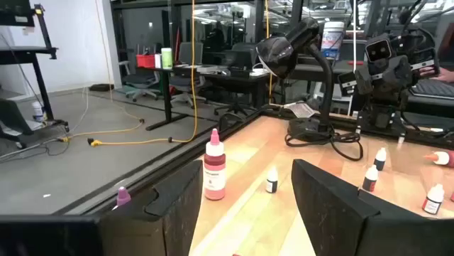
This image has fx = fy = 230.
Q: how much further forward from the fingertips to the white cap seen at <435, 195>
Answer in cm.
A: 20.4 centimeters
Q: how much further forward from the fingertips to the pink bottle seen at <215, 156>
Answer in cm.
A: 22.3 centimeters
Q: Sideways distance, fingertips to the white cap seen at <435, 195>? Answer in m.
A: 0.312 meters right
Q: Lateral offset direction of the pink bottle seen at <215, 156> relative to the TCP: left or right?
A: left
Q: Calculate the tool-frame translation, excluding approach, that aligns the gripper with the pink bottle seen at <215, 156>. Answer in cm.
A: 3.2 centimeters left, 10.3 centimeters down
